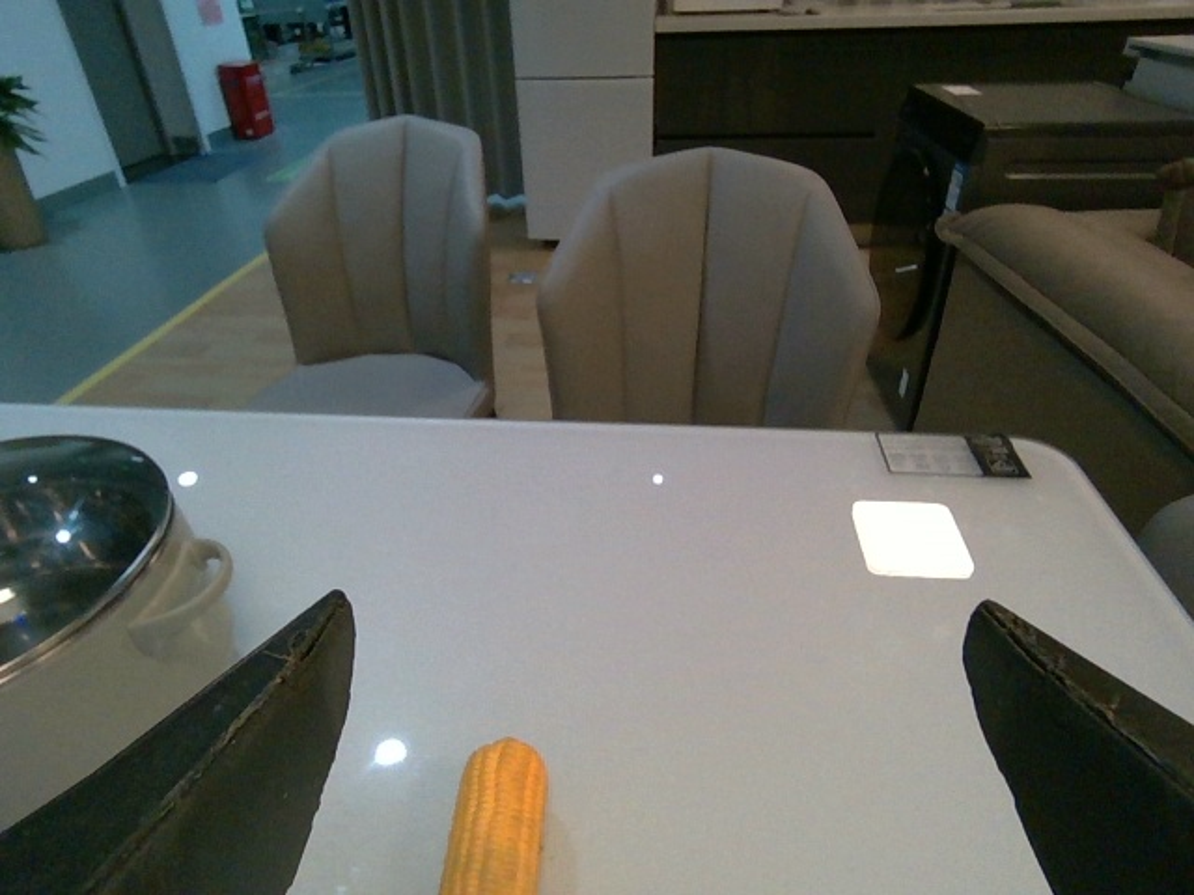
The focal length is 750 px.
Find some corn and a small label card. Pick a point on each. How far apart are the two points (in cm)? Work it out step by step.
Corn: at (495, 821), depth ≈ 37.4 cm
Small label card: at (954, 454), depth ≈ 76.8 cm
Difference in the image plane ≈ 46.2 cm
Depth difference = 76.8 − 37.4 = 39.4 cm
Distance = √(difference in the image plane² + depth difference²) = √(46.2² + 39.4²) = 60.7 cm
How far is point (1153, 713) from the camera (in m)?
0.076
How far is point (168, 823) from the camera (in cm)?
6.3
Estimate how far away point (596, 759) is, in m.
0.467
